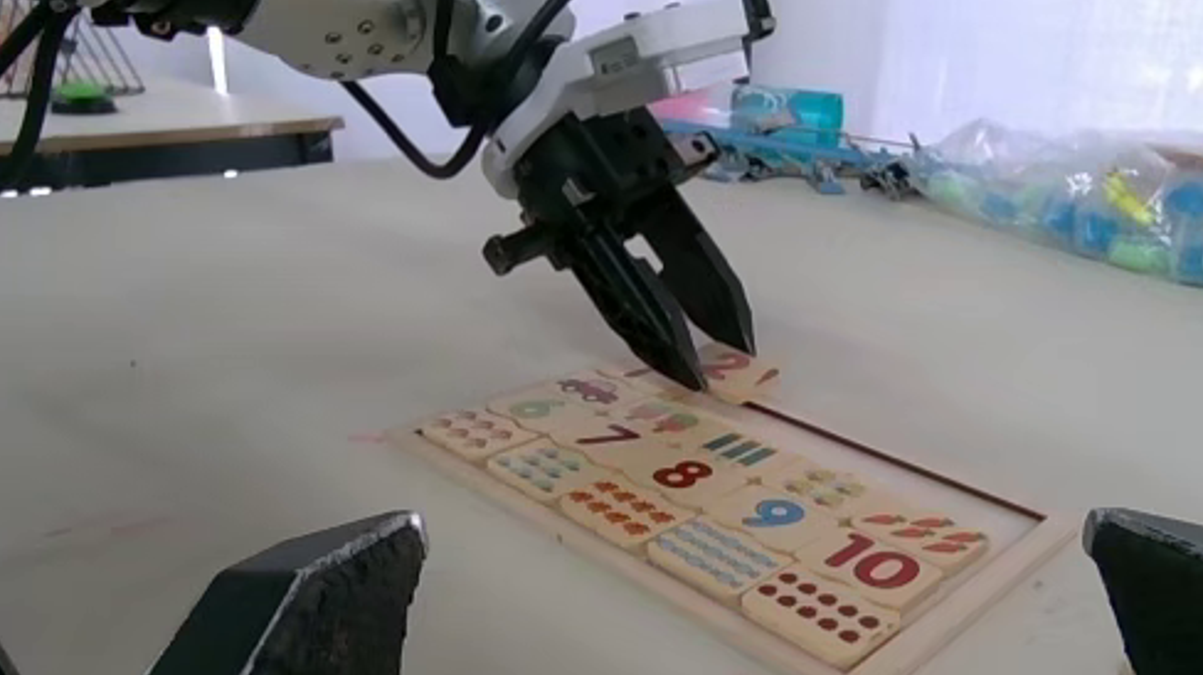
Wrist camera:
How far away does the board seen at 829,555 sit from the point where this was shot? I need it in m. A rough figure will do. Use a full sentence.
Seen from the camera, the board seen at 829,555 lies at a depth of 0.28 meters.
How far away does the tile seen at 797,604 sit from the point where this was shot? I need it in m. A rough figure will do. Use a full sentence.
Seen from the camera, the tile seen at 797,604 lies at a depth of 0.26 meters.
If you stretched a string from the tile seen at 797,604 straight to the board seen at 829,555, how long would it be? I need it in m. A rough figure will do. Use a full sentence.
The estimated distance from the board seen at 829,555 to the tile seen at 797,604 is 0.03 meters.
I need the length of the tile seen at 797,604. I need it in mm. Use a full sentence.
The span of the tile seen at 797,604 along its longest direction is 37 millimeters.
